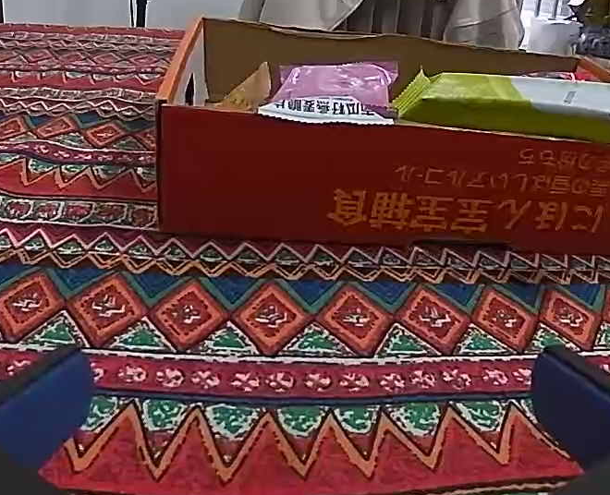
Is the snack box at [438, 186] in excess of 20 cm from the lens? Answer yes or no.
Yes.

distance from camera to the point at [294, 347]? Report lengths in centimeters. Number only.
28.3

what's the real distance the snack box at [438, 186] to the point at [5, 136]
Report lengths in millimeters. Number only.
296

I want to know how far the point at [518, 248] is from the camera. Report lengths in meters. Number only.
0.371

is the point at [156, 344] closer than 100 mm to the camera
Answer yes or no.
No.

